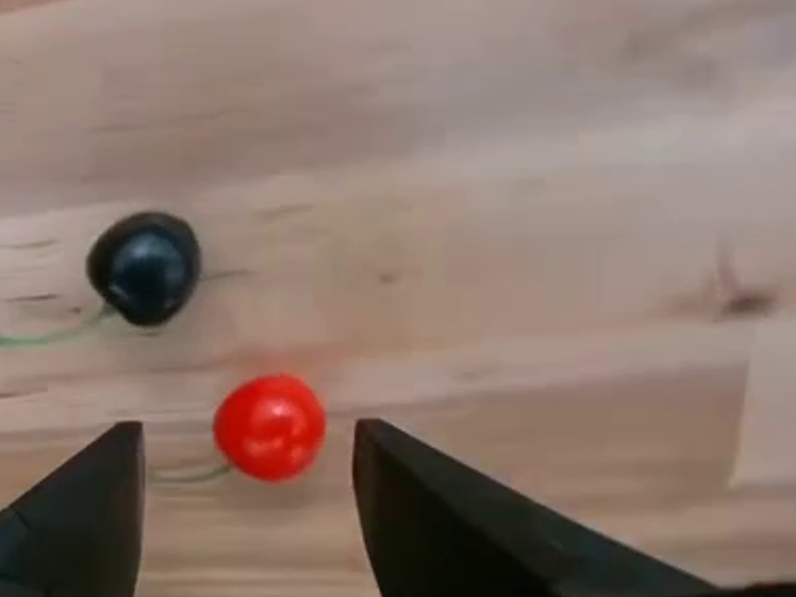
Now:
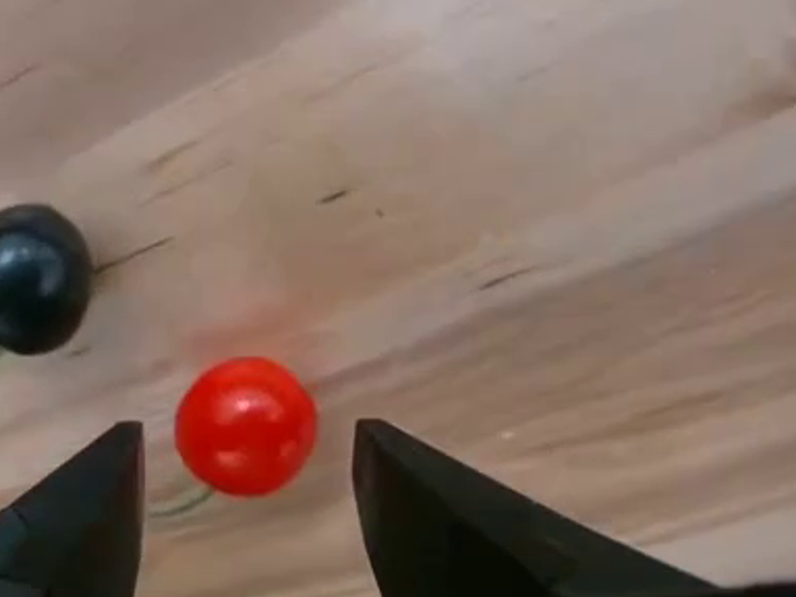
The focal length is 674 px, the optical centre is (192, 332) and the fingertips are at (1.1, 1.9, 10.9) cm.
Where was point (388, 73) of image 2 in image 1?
[452, 203]
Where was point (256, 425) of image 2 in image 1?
[282, 428]
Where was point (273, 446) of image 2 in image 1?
[289, 447]
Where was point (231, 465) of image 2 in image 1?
[254, 452]
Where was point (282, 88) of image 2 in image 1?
[376, 190]
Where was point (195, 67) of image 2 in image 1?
[322, 157]
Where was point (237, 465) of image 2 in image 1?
[259, 454]
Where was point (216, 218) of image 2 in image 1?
[295, 267]
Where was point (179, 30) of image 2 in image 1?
[321, 127]
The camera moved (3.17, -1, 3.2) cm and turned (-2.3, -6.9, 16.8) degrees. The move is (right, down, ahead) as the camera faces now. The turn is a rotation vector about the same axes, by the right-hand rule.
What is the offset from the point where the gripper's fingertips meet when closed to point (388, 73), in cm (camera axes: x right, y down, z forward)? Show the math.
Same point in image 1: (452, 203)
Lens distortion: small
Corrected for the turn = (452, 203) rotated by (2.3, 6.9, -16.8) degrees = (496, 81)
Parallax in x = 496 - 388 = 108 px
Pixels from centre = 496 - 192 = 304 px
Depth = (focal length · move right - pixels from centre · move ahead) / parallax = (674 · 3.17 - 304 · 3.2) / 108 = (2136.58 - 972.8) / 108 = 1163.78 / 108 = 10.8 cm
Right of the camera = (x - centre x) · depth / focal length = (388 - 192) · 10.8 / 674 = 3.1 cm
Down from the camera = (y - centre y) · depth / focal length = (73 - 332) · 10.8 / 674 = -4.2 cm
Offset = (right, down, depth) - fingertips = (3.1, -4.2, 10.8) - (1.1, 1.9, 10.9) = (2.0, -6.1, -0.1) cm
Would the fingertips close on that exact spot? no
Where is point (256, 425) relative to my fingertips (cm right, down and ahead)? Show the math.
Same point in image 1: (282, 428)
Lens distortion: small
Corrected for the turn = (282, 428) rotated by (2.3, 6.9, -16.8) degrees = (385, 360)
Parallax in x = 385 - 256 = 129 px
Pixels from centre = 385 - 192 = 193 px
Depth = (focal length · move right - pixels from centre · move ahead) / parallax = (674 · 3.17 - 193 · 3.2) / 129 = (2136.58 - 617.6) / 129 = 1518.98 / 129 = 11.8 cm
Right of the camera = (x - centre x) · depth / focal length = (256 - 192) · 11.8 / 674 = 1.1 cm
Down from the camera = (y - centre y) · depth / focal length = (425 - 332) · 11.8 / 674 = 1.6 cm
Offset = (right, down, depth) - fingertips = (1.1, 1.6, 11.8) - (1.1, 1.9, 10.9) = (0.0, -0.3, 0.9) cm
Would the fingertips close on that exact spot? maybe
